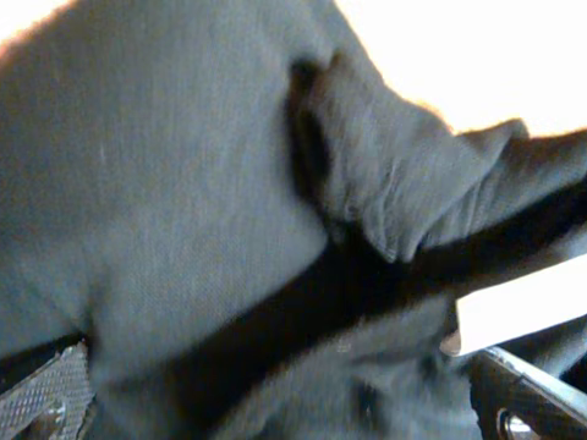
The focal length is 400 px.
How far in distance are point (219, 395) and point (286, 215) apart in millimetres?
62

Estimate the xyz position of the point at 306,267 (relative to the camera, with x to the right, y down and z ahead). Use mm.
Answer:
(4, 17, 140)

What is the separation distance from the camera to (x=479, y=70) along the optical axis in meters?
0.190

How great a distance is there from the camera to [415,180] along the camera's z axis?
0.140 meters

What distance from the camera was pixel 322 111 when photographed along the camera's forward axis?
12.8cm

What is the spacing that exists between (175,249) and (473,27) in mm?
167

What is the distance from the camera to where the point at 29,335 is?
0.102 metres

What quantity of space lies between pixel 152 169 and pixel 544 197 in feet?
0.457

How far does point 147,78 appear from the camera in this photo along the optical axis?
0.353 ft

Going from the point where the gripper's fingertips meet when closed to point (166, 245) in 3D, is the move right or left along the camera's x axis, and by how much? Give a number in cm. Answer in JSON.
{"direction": "left", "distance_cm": 3.4}

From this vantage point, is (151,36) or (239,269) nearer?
(151,36)

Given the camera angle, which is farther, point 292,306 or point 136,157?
point 292,306

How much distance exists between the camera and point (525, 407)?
0.076 m

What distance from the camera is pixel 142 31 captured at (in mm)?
106

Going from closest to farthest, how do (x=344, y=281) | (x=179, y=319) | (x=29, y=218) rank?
(x=29, y=218) < (x=179, y=319) < (x=344, y=281)

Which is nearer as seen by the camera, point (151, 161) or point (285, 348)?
point (151, 161)

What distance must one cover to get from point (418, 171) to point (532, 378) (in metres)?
0.080

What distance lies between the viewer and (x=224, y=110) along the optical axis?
4.69 inches

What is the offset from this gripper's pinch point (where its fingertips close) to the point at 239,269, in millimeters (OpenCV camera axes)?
(-15, -18, 32)

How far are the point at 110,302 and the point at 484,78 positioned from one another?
19.0cm

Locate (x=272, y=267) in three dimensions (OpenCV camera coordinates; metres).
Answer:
(-0.007, 0.016, 0.133)

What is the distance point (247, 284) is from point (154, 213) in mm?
38

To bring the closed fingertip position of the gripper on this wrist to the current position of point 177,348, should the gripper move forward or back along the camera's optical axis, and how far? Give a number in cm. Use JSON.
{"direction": "forward", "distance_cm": 2.6}

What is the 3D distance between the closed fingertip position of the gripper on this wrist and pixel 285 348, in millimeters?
41

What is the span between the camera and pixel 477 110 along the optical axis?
19.3 cm

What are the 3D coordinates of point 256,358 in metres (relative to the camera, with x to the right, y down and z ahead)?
(-0.012, 0.046, 0.131)

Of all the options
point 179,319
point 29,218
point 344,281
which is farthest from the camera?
point 344,281
